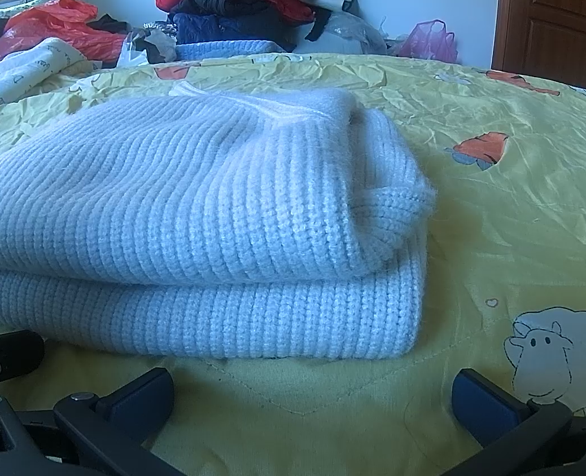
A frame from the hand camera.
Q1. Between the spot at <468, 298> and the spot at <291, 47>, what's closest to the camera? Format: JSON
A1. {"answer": "spot at <468, 298>"}

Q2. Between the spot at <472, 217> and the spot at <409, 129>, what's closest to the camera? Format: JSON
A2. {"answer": "spot at <472, 217>"}

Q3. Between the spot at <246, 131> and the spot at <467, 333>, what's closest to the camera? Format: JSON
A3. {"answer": "spot at <467, 333>"}

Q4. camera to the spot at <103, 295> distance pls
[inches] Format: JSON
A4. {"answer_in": 5.5}

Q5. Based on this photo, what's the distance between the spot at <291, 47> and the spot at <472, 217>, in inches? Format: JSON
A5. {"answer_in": 67.6}

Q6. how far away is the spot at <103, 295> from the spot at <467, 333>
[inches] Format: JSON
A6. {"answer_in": 5.5}

